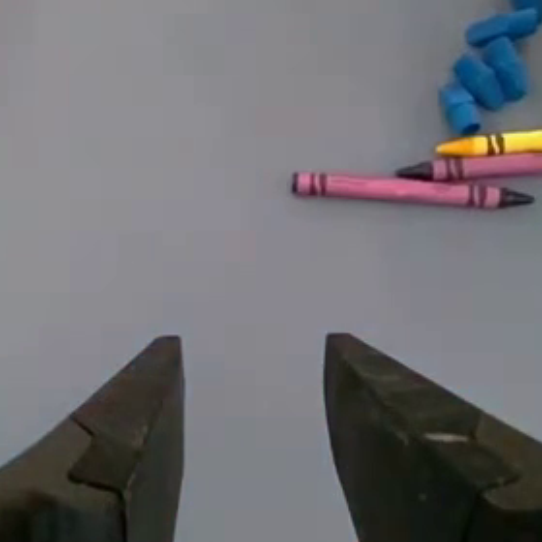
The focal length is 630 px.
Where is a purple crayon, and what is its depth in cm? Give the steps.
Position in the image: (312, 182)
Endpoints: (292, 182), (534, 201)
Size in pixels = √((534 − 292)² + (201 − 182)²) = 243 px
Actual size ≈ 9.2 cm
Depth = focal length × actual size / size in pixels = 630 × 9.2 / 243 = 23.9 cm
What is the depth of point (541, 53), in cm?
25.3
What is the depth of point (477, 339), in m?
0.236
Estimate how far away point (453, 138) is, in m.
0.250
